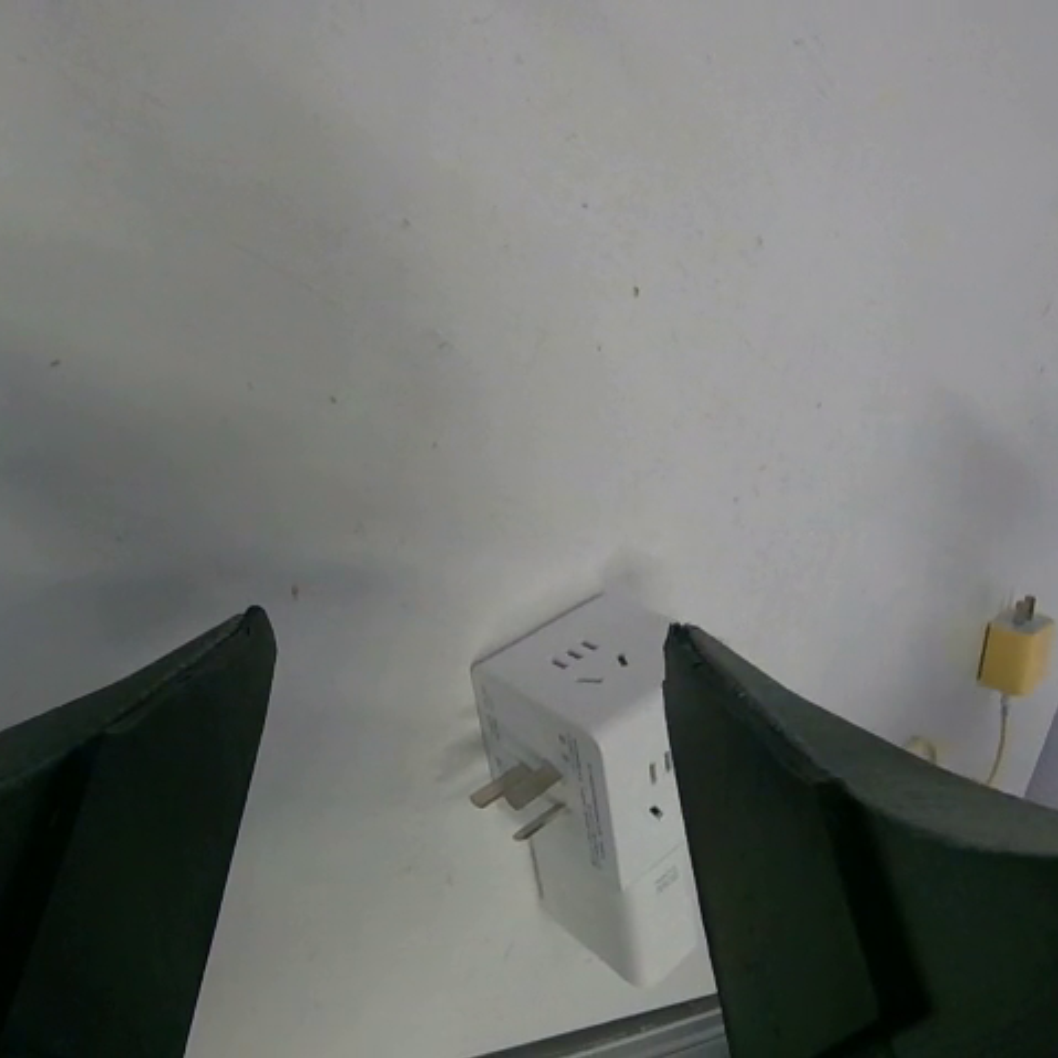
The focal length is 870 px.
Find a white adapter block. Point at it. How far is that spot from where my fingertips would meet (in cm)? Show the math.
Where the fingertips would meet: pixel (466, 638), depth: about 14.9 cm
White adapter block: pixel (570, 696), depth: about 24.5 cm
Forward = object depth - fingertip depth = 24.5 - 14.9 = 9.6 cm
Right of the fingertips: about 2.6 cm
Down from the fingertips: about 2.8 cm
Total distance = sqrt(forward^2 + right^2 + down^2) = sqrt(9.6^2 + 2.6^2 + 2.8^2) = 10.3 cm
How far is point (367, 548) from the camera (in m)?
0.24
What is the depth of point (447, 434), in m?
0.24
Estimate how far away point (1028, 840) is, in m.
0.06
